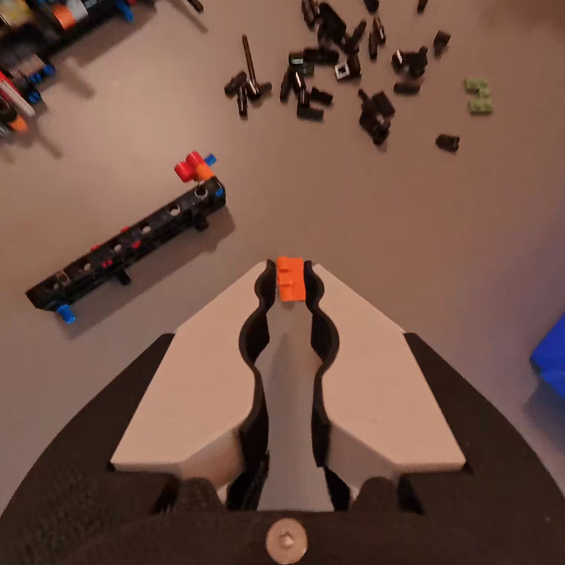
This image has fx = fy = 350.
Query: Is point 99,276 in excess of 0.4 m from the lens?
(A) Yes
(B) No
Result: B
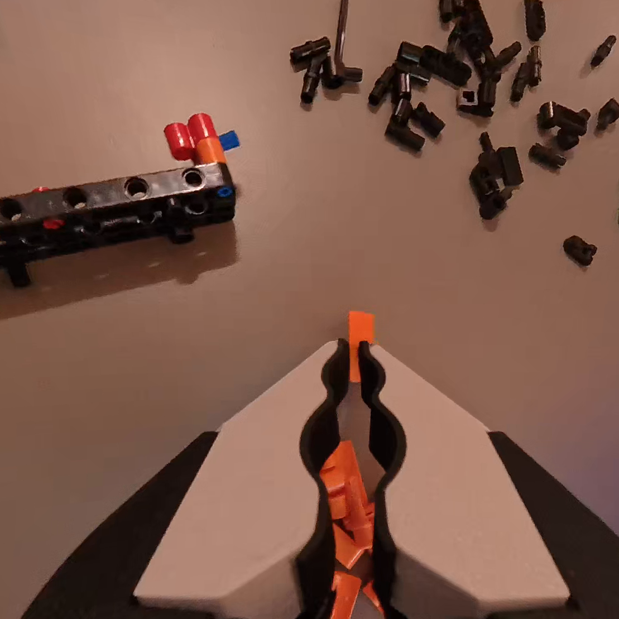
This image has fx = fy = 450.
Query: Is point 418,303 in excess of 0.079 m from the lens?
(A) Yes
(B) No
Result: A
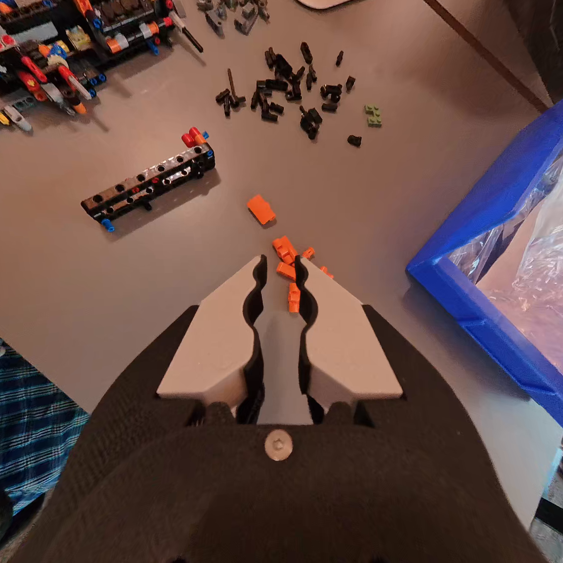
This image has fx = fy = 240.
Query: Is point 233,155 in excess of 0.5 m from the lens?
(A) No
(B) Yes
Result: A
